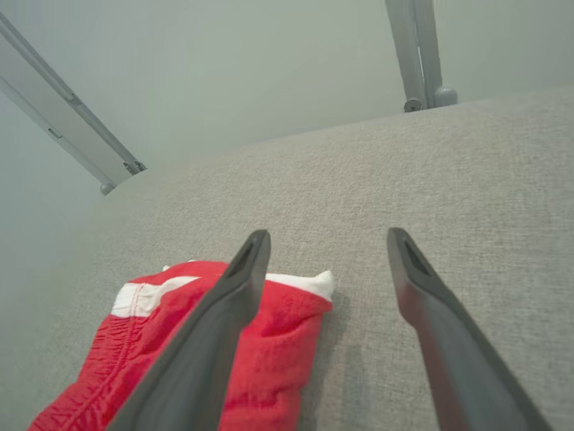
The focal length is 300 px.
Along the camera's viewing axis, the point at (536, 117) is 21.2 cm out.
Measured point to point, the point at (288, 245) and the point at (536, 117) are 22.5 cm apart.
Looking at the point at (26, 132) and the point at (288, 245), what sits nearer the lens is the point at (288, 245).
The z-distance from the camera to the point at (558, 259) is 13.2 cm.
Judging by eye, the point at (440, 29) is 47.2 cm from the camera.
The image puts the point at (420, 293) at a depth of 7.5 cm.
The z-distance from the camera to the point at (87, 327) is 28.8 cm.
